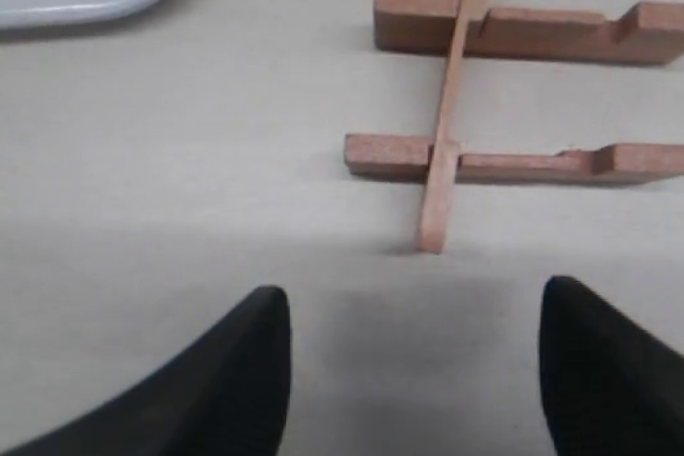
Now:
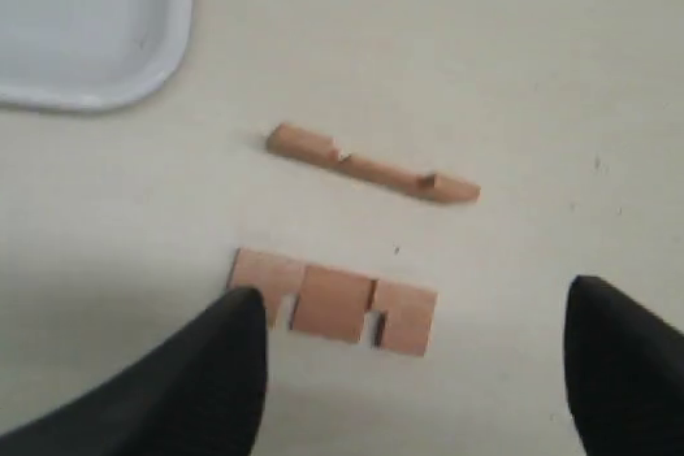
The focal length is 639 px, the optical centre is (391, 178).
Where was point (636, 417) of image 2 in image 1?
on the gripper
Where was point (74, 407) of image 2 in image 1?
on the gripper
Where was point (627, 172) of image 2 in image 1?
out of view
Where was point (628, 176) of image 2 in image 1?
out of view
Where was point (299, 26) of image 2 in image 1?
out of view
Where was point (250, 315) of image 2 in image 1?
on the gripper
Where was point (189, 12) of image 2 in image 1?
out of view
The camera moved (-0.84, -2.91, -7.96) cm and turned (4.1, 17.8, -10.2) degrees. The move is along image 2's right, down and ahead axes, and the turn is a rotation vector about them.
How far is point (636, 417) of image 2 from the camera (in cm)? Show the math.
Same point in image 1: it moves with the camera, so can't triangulate
Depth ≈ 9.0 cm
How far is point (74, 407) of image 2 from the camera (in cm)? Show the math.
Same point in image 1: it moves with the camera, so can't triangulate
Depth ≈ 7.6 cm
